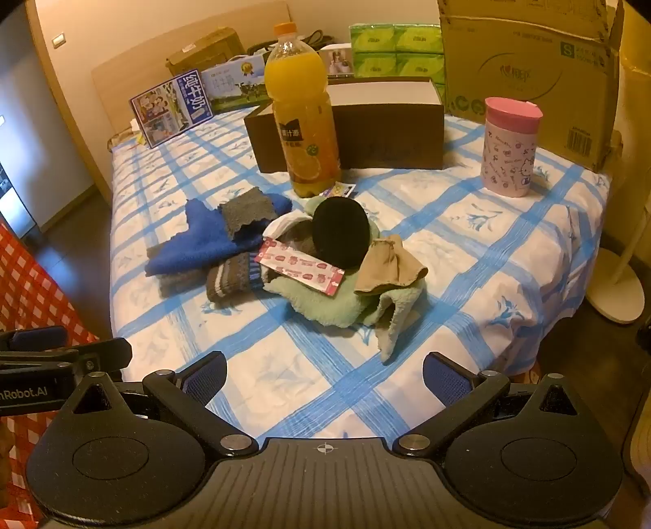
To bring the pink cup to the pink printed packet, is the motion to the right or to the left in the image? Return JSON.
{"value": "left"}
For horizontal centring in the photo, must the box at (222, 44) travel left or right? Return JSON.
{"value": "right"}
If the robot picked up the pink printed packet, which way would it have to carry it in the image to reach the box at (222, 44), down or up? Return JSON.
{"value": "up"}
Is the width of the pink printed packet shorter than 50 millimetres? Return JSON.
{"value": true}
